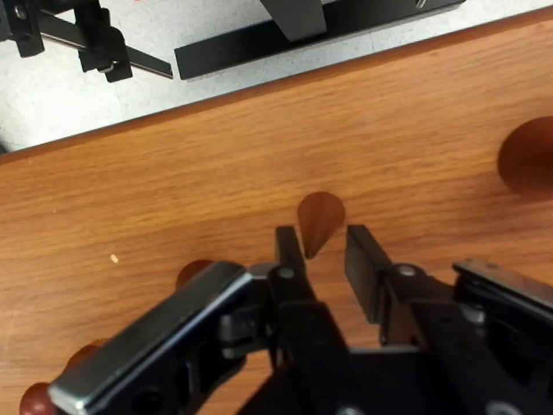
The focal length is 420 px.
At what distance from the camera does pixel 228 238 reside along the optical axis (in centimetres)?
24.2

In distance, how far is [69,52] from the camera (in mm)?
1028

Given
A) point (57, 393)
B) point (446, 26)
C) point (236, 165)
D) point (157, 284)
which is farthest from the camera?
point (446, 26)

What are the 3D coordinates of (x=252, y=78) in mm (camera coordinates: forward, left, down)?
(960, 56, -294)

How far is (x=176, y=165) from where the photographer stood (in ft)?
0.784

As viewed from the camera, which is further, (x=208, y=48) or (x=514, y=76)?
(x=208, y=48)

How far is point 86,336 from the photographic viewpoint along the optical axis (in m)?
0.274

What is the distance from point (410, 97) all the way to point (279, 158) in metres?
0.072

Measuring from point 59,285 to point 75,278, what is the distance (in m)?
0.014

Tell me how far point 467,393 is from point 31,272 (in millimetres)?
277

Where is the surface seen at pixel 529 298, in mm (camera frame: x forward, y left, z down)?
(112, -65, 23)

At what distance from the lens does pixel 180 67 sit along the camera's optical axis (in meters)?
0.960

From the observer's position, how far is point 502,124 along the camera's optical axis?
204 mm

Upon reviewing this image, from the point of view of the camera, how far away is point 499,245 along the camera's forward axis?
0.215 metres

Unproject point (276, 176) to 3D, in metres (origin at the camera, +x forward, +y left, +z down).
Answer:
(0.229, 0.000, -0.017)

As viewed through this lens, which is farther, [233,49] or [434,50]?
[233,49]

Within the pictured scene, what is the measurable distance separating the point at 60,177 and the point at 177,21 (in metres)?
0.811

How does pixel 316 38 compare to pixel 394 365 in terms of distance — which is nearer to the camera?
pixel 394 365

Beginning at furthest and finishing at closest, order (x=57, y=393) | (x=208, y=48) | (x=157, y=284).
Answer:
(x=208, y=48) → (x=157, y=284) → (x=57, y=393)

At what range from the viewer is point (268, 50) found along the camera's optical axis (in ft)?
3.010

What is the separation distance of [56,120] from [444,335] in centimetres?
118.1

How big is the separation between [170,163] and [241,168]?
0.042 m

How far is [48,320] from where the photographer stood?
0.908ft
